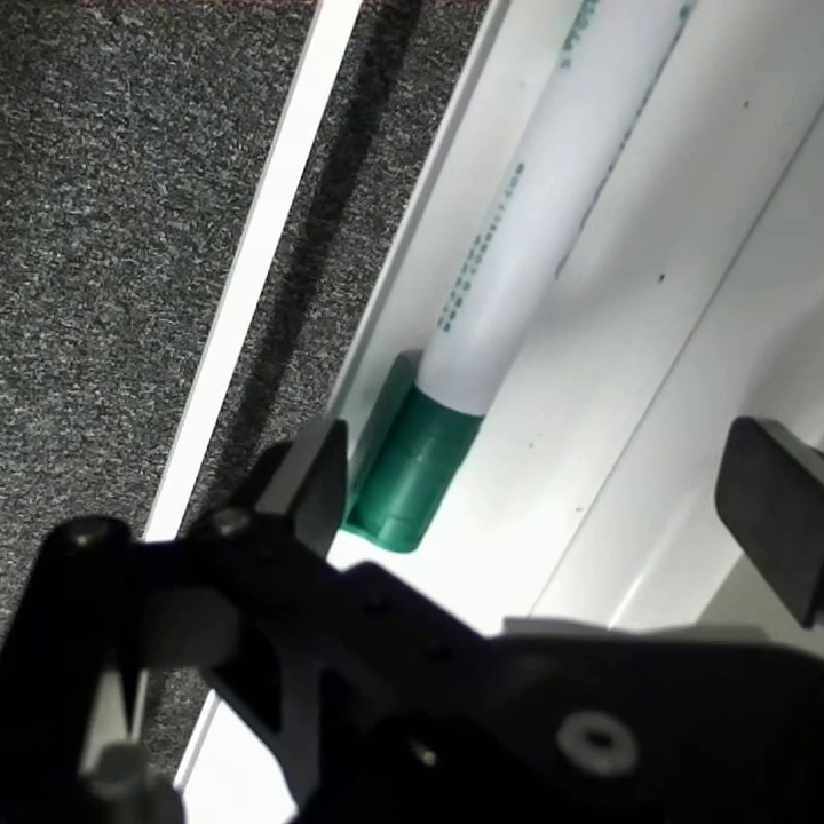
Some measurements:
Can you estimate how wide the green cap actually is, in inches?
About 0.6 inches
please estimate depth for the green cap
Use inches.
About 6.2 inches
